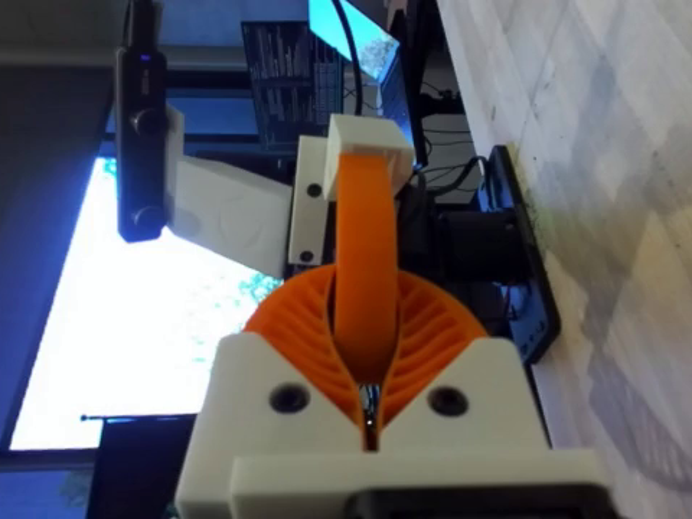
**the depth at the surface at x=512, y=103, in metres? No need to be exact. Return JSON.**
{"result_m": 0.49}

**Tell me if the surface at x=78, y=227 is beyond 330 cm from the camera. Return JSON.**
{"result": false}

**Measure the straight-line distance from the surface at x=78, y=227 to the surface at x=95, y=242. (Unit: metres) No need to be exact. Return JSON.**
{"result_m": 0.14}

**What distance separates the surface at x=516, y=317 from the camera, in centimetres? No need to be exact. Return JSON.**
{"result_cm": 46}

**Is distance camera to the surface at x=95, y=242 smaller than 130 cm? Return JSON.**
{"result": false}

